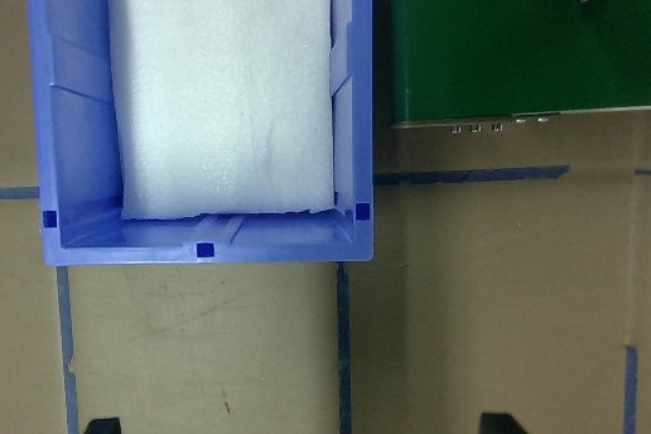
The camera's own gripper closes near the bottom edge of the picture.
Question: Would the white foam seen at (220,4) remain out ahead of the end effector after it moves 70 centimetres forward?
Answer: No.

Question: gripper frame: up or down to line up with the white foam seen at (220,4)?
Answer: Up.

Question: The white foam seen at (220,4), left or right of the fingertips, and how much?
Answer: 0.038 metres to the left.

